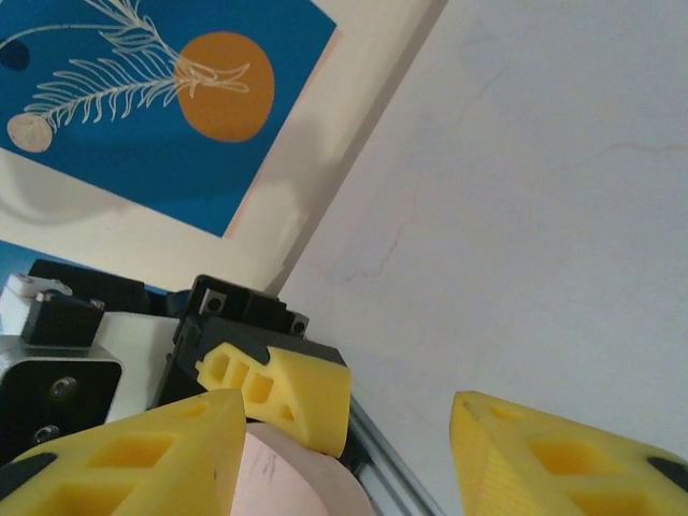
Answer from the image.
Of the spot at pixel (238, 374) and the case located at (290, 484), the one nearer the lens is the case located at (290, 484).
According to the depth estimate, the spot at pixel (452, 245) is 535 millimeters from the camera.
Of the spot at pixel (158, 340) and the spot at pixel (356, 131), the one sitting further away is the spot at pixel (356, 131).
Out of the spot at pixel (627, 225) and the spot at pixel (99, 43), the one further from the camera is the spot at pixel (99, 43).
